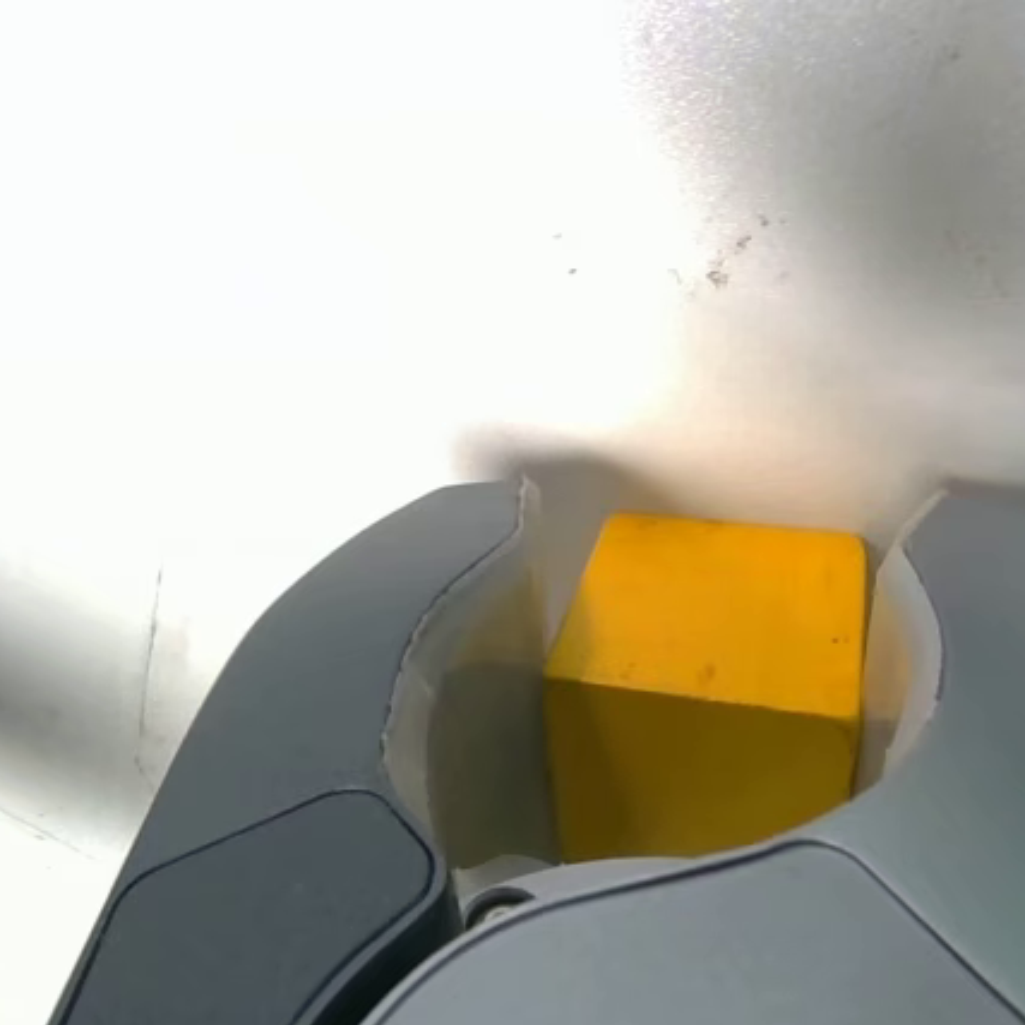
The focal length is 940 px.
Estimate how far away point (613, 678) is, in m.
0.118
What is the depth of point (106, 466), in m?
0.179
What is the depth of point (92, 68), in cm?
13.2
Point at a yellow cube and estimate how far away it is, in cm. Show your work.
Pixel: (704, 666)
Endpoints: (545, 685), (859, 699)
Size in the image = √((859 - 545)² + (699 - 685)²) = 314 px
Actual size ≈ 3.8 cm
Depth = focal length · actual size / size in the image = 940 · 3.8 / 314 = 11.4 cm
